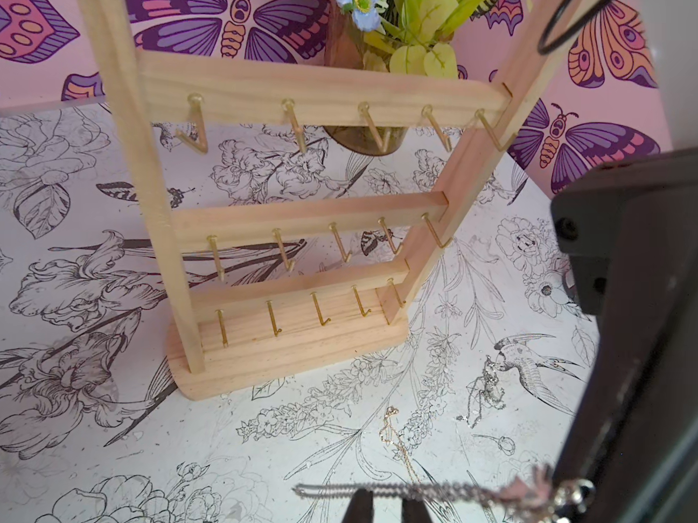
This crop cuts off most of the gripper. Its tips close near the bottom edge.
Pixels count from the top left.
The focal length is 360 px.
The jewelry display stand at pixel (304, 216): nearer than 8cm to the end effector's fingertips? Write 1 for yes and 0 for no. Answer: 0
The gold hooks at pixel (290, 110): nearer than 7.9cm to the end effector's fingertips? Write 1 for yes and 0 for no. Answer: 0
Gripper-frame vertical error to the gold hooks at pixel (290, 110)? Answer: 8.8cm up
